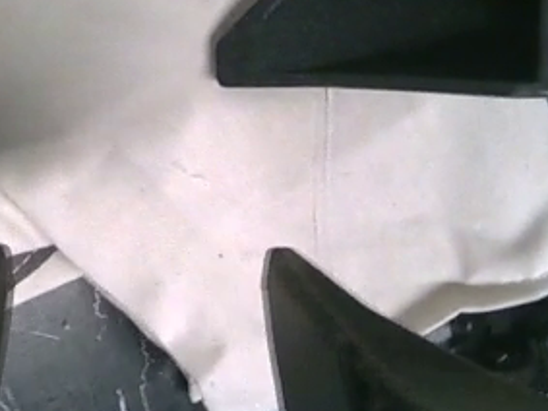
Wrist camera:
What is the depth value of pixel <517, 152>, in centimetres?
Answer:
22.0 cm
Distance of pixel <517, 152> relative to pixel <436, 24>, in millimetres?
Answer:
51 mm
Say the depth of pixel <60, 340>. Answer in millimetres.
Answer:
231 mm
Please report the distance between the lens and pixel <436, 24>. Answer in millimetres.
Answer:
188 mm
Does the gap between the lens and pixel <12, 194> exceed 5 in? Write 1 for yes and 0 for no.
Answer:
1
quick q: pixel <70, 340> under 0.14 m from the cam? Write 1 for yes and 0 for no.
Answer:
0
